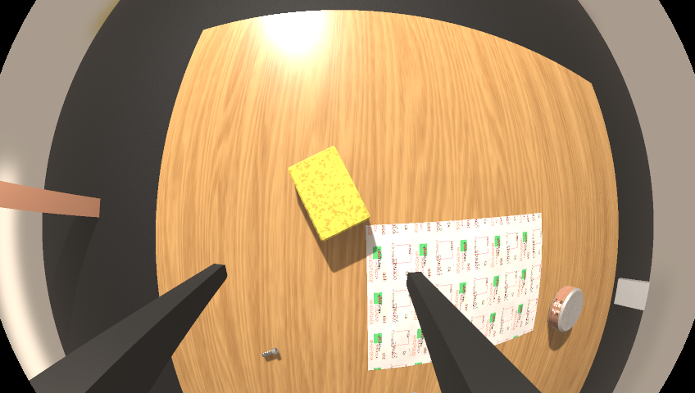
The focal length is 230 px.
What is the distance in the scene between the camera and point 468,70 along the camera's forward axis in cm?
30.9

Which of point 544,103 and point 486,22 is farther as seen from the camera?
point 486,22

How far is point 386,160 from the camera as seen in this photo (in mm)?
289

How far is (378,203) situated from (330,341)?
0.636 feet

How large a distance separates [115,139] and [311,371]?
2.174 metres

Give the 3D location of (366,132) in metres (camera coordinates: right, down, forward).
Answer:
(0.025, -0.085, 0.293)

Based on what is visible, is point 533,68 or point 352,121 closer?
point 352,121

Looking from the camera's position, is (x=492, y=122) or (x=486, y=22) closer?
(x=492, y=122)

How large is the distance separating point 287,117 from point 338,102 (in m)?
0.073

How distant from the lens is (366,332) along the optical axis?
0.865 ft

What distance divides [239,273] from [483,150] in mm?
386

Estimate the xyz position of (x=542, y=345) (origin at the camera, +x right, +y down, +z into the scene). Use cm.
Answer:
(37.2, 28.5, 25.4)

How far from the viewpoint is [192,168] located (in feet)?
0.941

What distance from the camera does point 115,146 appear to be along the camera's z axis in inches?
44.95

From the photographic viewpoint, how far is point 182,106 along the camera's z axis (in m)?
0.299

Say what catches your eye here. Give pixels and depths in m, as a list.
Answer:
- bolt [270, 352]: 0.252 m
- can [565, 308]: 0.229 m
- sponge [329, 193]: 0.259 m

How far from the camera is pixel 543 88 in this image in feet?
1.022

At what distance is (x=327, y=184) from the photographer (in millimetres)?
261
